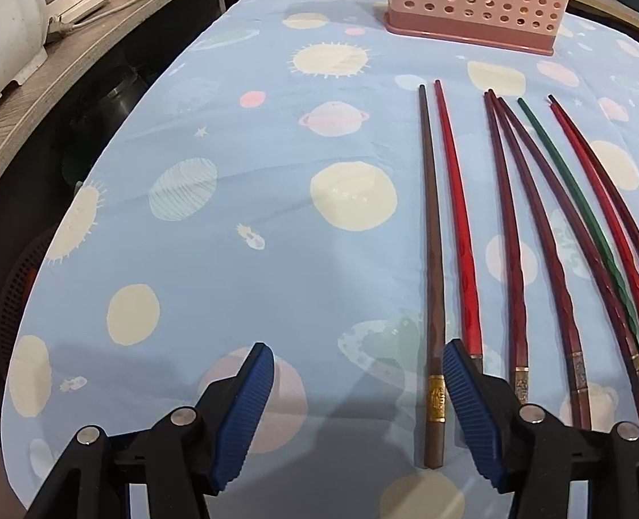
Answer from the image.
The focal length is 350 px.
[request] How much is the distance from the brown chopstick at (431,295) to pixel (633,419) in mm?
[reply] 132 mm
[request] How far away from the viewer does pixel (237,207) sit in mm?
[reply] 188 mm
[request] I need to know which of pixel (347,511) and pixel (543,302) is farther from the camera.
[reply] pixel (543,302)
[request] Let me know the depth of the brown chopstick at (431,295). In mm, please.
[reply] 154 mm
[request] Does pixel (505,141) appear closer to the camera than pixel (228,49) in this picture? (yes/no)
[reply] yes
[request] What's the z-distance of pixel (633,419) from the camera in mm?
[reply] 109 mm
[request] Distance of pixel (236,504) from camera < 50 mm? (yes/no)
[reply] no
